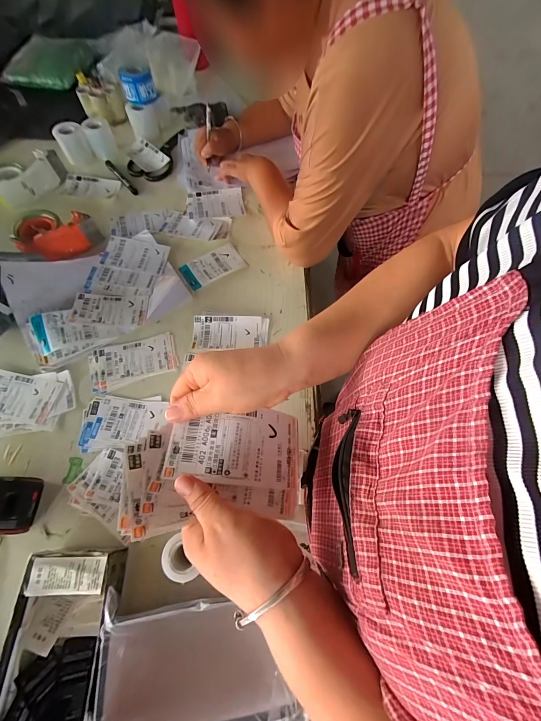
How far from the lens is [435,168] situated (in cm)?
59.4

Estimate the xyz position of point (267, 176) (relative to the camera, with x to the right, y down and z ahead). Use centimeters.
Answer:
(-0.6, -42.3, 72.3)

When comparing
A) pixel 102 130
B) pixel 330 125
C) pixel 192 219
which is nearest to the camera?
pixel 330 125

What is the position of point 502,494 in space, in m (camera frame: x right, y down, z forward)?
(0.116, 0.068, 0.146)

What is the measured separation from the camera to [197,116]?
93.6cm

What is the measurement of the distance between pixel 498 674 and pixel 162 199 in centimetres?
92.5

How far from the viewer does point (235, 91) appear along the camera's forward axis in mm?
876

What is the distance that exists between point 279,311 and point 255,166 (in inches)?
14.44

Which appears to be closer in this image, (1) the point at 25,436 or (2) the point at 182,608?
(2) the point at 182,608

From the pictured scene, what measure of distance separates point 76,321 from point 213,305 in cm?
25.2

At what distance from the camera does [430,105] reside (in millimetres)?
491

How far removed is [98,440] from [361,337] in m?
0.454

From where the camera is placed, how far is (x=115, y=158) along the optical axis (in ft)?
2.787

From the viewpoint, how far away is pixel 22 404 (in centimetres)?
53.8

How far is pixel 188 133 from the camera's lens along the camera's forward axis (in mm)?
890

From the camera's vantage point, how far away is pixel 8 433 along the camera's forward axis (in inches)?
20.27

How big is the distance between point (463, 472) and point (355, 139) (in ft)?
1.713

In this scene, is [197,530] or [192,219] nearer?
[197,530]

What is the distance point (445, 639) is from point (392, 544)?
48mm

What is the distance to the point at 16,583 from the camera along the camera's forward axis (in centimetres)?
42.2

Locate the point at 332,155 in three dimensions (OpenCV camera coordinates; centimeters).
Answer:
(10.1, -33.0, 50.3)

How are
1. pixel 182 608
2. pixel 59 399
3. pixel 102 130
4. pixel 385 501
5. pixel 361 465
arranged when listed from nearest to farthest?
pixel 385 501 → pixel 361 465 → pixel 182 608 → pixel 59 399 → pixel 102 130

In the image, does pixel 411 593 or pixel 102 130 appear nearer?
pixel 411 593
